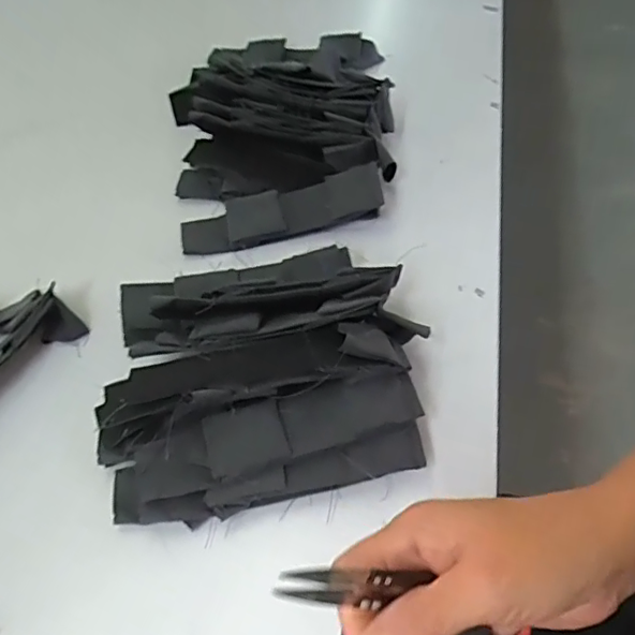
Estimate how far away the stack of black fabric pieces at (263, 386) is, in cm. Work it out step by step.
Opposite edges: (96, 407), (423, 409)
Actual size: about 24.8 cm
Apparent size = sqrt((423 - 96)^2 + (409 - 407)^2) = 327 px
Focal length: about 600 px
Distance = focal length * actual size / apparent size = 600 * 24.8 / 327 = 45.5 cm
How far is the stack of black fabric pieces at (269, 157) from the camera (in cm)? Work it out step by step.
Opposite edges: (173, 117), (394, 117)
Actual size: about 23.7 cm
Apparent size = 394 - 173 = 221 px
Distance = focal length * actual size / apparent size = 600 * 23.7 / 221 = 64.3 cm
